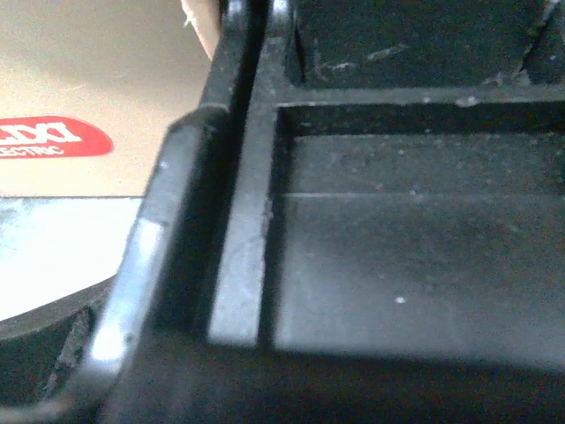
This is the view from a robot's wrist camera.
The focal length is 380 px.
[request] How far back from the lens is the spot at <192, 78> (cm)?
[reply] about 9.8 cm
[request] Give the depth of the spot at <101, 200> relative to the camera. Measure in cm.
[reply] about 20.2 cm
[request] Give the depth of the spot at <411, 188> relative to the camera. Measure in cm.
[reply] about 5.1 cm
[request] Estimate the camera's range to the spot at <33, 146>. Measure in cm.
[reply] about 14.0 cm
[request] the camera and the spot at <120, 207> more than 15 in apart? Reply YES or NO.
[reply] NO
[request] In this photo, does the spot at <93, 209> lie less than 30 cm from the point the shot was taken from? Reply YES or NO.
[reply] YES
